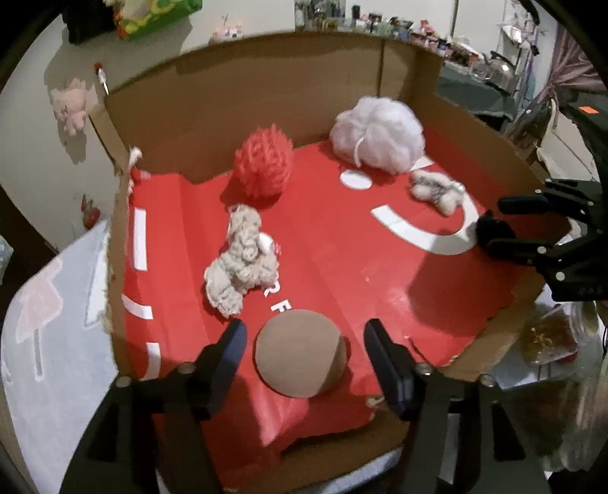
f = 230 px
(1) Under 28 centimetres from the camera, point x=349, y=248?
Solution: Yes.
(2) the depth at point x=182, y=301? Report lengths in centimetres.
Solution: It's roughly 13.3 centimetres from the lens.
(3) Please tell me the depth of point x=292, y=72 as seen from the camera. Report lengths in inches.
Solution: 6.5 inches from the camera.
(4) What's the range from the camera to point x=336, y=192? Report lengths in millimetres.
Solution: It's roughly 207 millimetres from the lens.
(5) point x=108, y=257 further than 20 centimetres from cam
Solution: No.
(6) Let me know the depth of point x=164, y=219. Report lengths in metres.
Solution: Depth: 0.162 metres.
